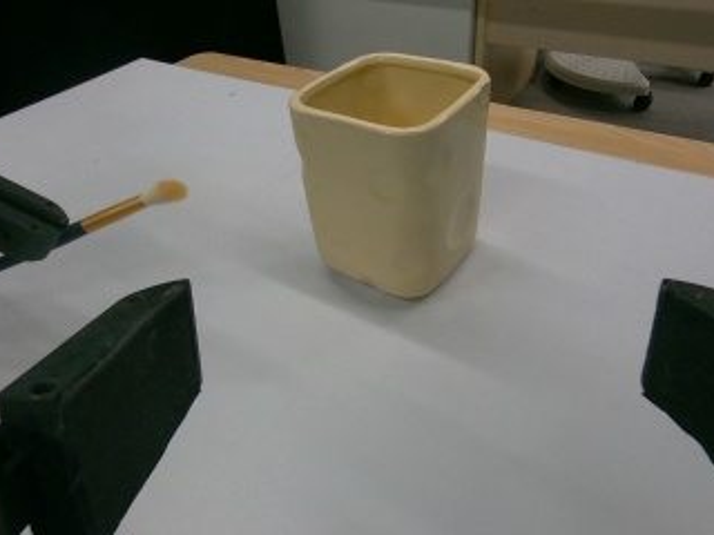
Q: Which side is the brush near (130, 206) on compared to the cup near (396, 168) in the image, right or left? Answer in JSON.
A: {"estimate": "left"}
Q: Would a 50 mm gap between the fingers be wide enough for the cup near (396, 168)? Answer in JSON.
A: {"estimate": false}
